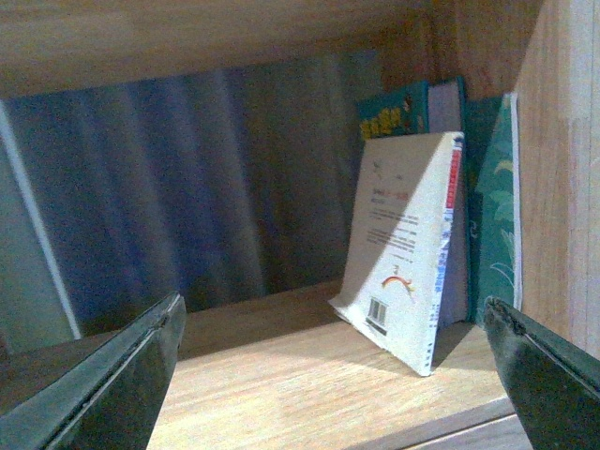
When the booklet at x=403, y=244 and the surface at x=249, y=145 are compared by distance to the camera, the closer is the booklet at x=403, y=244.
The green books at x=492, y=226 has a depth from the camera of 13.0 in.
The range from the camera to the shelf board at x=282, y=384 is 13.6 in.
As the crow flies, the green books at x=492, y=226 to the booklet at x=403, y=244 is 3.1 in.
The distance of the surface at x=393, y=329 from the shelf board at x=282, y=384 is about 4.6 in.
The Euclidean distance from the surface at x=253, y=412 to the surface at x=518, y=140 measures 12.1 in.
The depth of the surface at x=545, y=196 is 10.7 in.
Out of the surface at x=393, y=329 and the surface at x=518, y=140, closest to the camera is the surface at x=518, y=140.
